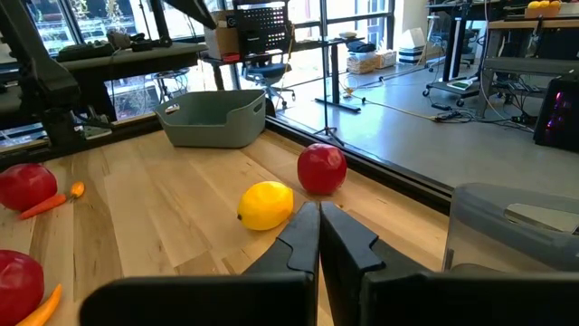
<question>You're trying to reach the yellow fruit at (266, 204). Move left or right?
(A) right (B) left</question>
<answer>(B) left</answer>
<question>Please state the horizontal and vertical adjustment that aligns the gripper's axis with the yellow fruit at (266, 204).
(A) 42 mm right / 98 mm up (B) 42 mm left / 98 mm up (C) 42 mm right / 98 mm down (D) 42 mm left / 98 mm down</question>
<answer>(D) 42 mm left / 98 mm down</answer>
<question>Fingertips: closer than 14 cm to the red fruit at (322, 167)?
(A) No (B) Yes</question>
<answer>(A) No</answer>
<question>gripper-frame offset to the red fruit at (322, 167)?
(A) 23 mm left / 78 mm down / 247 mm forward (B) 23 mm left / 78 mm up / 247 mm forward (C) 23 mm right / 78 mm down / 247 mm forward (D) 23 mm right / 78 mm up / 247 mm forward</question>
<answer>(C) 23 mm right / 78 mm down / 247 mm forward</answer>
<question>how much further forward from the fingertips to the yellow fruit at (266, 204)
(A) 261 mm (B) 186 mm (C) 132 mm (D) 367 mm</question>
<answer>(B) 186 mm</answer>
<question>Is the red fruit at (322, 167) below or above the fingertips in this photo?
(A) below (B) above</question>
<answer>(B) above</answer>
